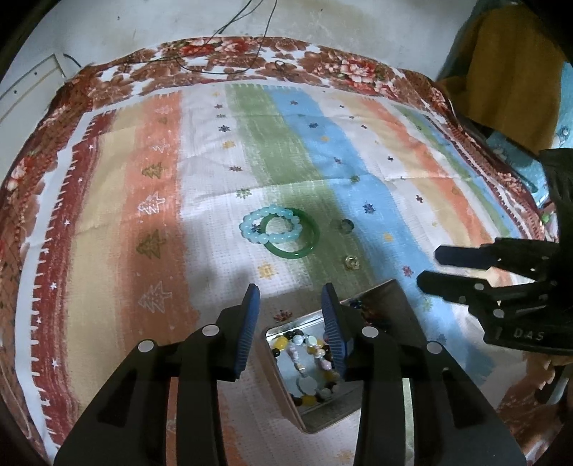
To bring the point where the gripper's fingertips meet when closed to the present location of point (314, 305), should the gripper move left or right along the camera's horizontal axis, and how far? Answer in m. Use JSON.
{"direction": "right", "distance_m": 0.028}

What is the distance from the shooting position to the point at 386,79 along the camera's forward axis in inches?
29.81

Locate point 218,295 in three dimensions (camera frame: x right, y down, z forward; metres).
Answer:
(-0.076, 0.062, 0.219)

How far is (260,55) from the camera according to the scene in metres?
0.625

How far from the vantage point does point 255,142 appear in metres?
0.364

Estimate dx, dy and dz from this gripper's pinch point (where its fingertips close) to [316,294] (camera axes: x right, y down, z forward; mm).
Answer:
(31, 31, 116)

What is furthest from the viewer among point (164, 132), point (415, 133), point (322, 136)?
point (415, 133)

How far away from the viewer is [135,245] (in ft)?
0.735

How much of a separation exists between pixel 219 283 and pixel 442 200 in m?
0.482

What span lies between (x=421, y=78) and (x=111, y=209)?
1.416 metres

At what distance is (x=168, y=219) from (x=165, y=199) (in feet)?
0.120

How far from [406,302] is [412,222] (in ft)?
0.674

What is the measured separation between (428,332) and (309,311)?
173mm

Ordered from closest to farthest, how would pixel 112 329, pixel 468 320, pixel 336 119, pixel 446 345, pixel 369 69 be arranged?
pixel 112 329 < pixel 446 345 < pixel 468 320 < pixel 336 119 < pixel 369 69

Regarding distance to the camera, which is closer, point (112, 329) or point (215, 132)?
point (112, 329)

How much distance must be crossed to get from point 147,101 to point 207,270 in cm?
49.7

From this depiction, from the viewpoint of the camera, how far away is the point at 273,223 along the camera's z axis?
0.283m

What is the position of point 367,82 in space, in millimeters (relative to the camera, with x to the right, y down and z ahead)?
(335, -667, 737)

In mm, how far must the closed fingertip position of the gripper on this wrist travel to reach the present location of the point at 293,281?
119

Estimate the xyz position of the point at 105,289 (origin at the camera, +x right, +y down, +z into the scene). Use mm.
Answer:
(-216, 61, 184)

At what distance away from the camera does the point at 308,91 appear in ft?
1.797

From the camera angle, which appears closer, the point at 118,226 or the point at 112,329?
the point at 112,329

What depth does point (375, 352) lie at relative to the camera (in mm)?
66

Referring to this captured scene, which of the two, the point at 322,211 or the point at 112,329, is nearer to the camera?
the point at 112,329

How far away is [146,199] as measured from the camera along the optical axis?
0.261 m

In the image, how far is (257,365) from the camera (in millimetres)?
189

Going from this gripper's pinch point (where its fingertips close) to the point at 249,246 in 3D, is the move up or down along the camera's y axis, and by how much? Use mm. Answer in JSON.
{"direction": "up", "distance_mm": 23}
